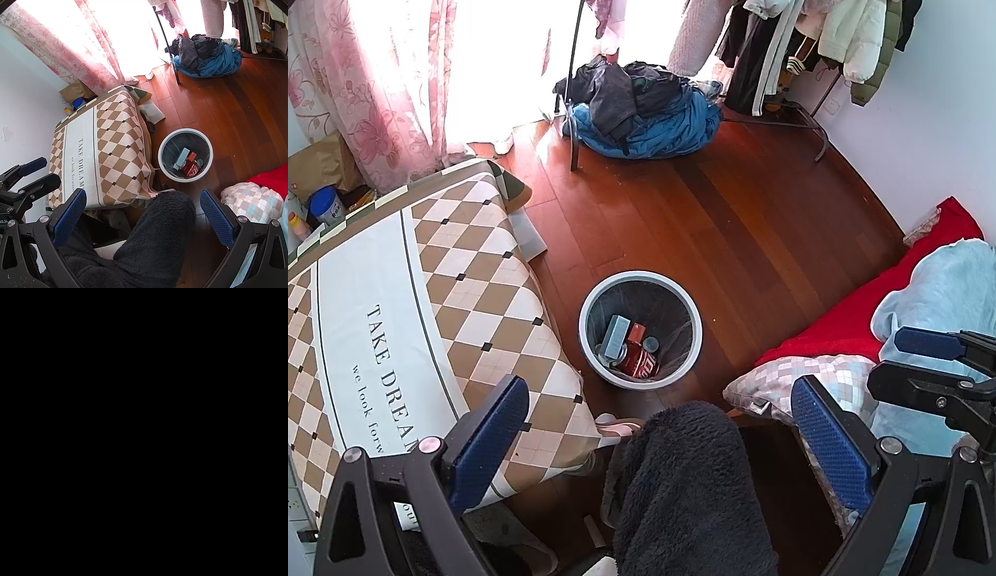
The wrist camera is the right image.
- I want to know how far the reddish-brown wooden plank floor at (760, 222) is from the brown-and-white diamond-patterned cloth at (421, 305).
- 118.3 cm
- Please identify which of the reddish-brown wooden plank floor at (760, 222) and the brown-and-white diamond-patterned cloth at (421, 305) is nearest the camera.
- The brown-and-white diamond-patterned cloth
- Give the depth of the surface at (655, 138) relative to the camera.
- 109.3 cm
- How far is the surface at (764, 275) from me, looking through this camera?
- 109.6 cm
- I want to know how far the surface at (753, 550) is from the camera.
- 27.5 cm
